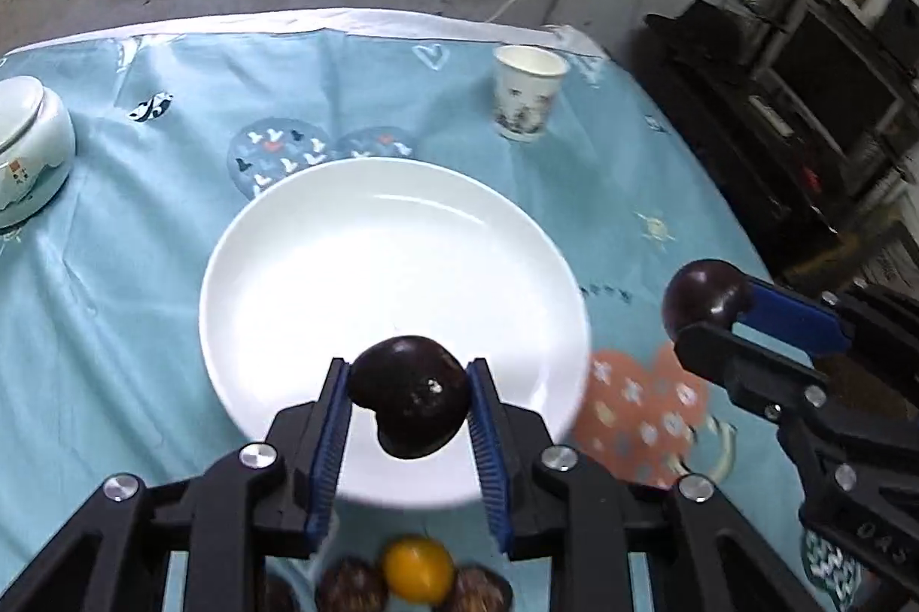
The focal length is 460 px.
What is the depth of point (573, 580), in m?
0.049
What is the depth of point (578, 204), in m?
0.410
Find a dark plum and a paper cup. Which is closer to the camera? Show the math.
Dark plum: pixel (409, 405), depth ≈ 10.8 cm
Paper cup: pixel (525, 92), depth ≈ 40.5 cm
Compare the depths: 10.8 < 40.5
Answer: dark plum
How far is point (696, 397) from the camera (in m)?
0.314
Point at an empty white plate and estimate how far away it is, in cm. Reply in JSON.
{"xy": [392, 242], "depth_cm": 34.4}
